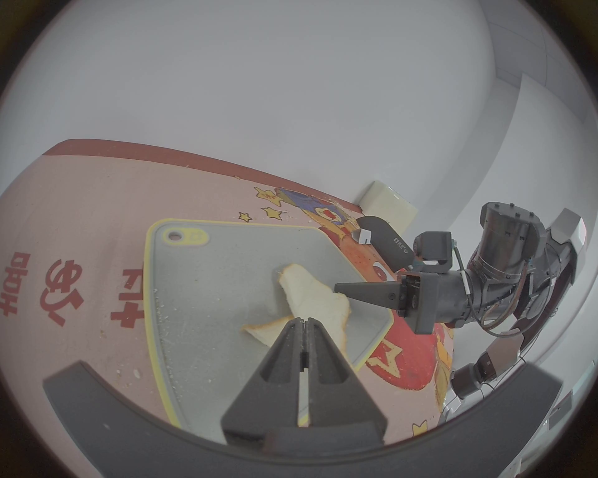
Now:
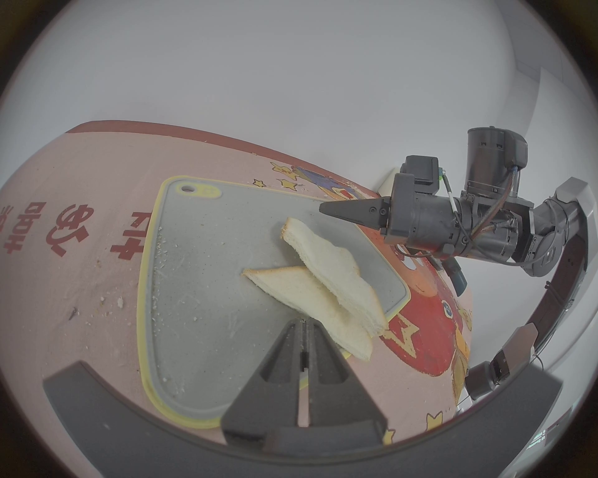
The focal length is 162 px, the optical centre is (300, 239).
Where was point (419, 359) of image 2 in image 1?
[403, 377]
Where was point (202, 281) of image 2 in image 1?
[208, 344]
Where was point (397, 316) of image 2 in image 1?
[382, 341]
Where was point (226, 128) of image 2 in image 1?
[208, 149]
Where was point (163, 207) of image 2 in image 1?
[153, 262]
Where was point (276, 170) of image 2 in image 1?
[260, 197]
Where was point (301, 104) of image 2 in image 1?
[283, 123]
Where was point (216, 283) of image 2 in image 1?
[221, 344]
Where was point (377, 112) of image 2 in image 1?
[358, 129]
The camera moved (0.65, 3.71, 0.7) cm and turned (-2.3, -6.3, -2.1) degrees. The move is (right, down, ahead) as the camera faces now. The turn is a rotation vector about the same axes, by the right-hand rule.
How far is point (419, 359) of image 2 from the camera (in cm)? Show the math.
Same point in image 1: (403, 377)
Lens distortion: too large to triangulate
Depth ≈ 11.2 cm
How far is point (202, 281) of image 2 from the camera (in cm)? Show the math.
Same point in image 1: (208, 344)
Lens distortion: too large to triangulate
Depth ≈ 8.7 cm
